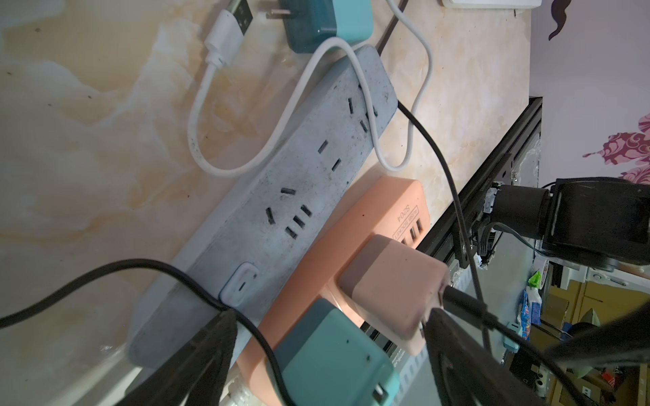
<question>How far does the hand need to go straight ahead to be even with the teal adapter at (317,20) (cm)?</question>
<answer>6.8 cm</answer>
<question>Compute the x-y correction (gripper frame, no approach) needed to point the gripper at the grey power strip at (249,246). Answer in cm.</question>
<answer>left by 3.2 cm and up by 2.8 cm</answer>
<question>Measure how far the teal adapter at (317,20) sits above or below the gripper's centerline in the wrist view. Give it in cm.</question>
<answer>up by 10.9 cm</answer>
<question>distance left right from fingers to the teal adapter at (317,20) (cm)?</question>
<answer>left by 0.4 cm</answer>
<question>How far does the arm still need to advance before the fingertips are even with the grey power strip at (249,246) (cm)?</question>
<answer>1.5 cm</answer>
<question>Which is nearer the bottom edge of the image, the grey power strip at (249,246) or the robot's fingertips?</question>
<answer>the robot's fingertips</answer>
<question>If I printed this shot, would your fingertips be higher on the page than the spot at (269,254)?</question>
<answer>no</answer>
